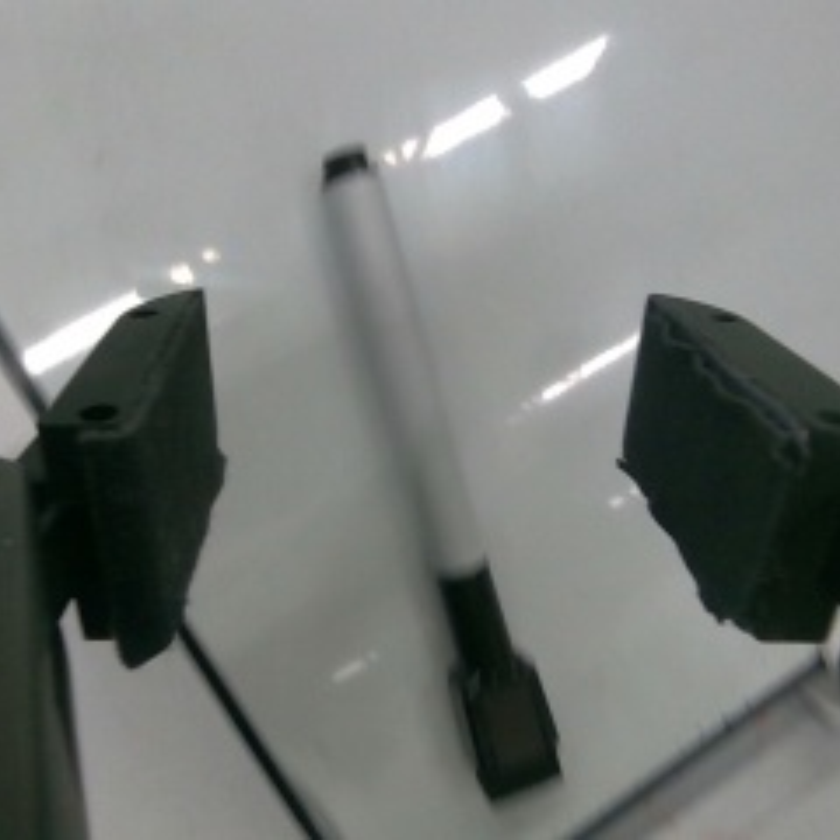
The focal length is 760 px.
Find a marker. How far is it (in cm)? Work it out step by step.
Location: (495, 677)
Endpoints: (341, 153), (526, 784)
Size in the image = √((526 − 341)² + (784 − 153)²) = 658 px
Real size ≈ 12.1 cm
Depth = focal length × real size / size in the image = 760 × 12.1 / 658 = 14.0 cm
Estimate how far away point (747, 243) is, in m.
0.154
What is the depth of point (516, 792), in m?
0.144
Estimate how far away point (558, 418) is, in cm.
14.7
